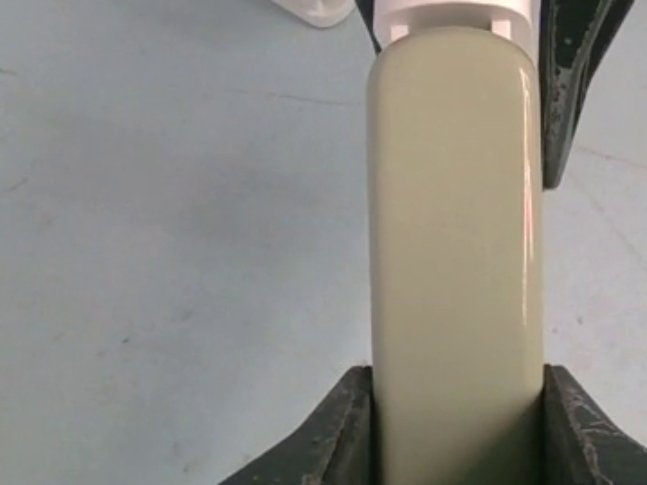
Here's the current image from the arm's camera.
The distance from the camera to the spot at x=363, y=47 is 14.7 inches.
When the spot at x=404, y=253 and the spot at x=35, y=15 are compared by camera distance, the farther is the spot at x=35, y=15.
The z-distance from the camera to the spot at x=17, y=35 is 16.6 inches.
Between the spot at x=202, y=137 and the spot at x=574, y=262, the one lying at greater depth is the spot at x=202, y=137.
Straight-line distance, the spot at x=17, y=35 to the spot at x=139, y=292: 6.4 inches.
Measured from the camera, the spot at x=139, y=292 is 13.5 inches away.
